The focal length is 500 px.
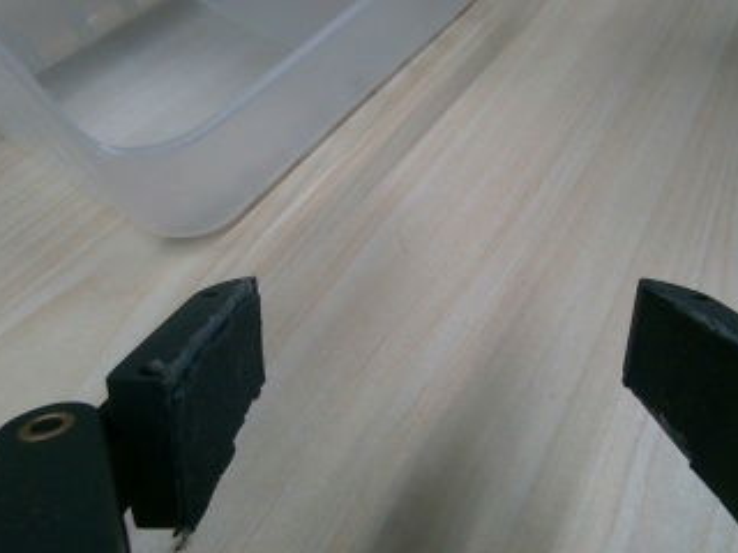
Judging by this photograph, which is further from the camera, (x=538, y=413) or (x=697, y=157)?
(x=697, y=157)

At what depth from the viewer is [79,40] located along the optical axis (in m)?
0.23

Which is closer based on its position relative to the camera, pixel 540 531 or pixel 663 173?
pixel 540 531

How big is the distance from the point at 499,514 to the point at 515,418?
27mm

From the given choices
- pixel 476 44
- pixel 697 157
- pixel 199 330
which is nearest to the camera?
pixel 199 330

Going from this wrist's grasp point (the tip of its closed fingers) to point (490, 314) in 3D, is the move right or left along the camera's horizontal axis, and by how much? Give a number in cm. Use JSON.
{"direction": "right", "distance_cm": 2.3}

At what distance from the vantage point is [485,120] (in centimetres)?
20.7

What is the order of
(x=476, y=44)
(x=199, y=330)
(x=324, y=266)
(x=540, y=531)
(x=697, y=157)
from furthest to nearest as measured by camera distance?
(x=476, y=44)
(x=697, y=157)
(x=324, y=266)
(x=540, y=531)
(x=199, y=330)

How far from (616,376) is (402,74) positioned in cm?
15.4

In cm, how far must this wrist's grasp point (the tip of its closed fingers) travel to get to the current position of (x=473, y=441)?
5.1

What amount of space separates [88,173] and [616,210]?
7.06 inches

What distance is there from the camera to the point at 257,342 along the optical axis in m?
0.09

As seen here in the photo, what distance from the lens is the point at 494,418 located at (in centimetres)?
14.5

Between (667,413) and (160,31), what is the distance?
254 millimetres

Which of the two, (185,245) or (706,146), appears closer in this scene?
(185,245)

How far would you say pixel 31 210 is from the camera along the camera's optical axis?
186mm

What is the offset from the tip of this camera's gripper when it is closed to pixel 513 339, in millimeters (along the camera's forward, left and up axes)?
(45, -29, -13)

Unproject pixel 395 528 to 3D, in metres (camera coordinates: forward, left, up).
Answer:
(0.131, -0.007, -0.066)

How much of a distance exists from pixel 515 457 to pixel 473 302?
0.163ft

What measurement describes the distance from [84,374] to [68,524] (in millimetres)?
123

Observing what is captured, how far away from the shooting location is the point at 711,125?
20.5cm

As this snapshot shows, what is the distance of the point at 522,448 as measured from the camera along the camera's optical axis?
14.0 centimetres

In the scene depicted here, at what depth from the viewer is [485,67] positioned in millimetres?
225

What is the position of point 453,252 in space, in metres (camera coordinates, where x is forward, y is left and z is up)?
(0.174, -0.030, 0.008)

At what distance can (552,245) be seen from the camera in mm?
175

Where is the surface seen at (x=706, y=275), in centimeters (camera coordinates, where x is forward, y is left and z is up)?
(16.7, -11.8, 0.0)

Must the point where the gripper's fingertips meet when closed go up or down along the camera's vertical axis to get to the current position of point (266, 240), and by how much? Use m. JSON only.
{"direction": "up", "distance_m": 0.020}
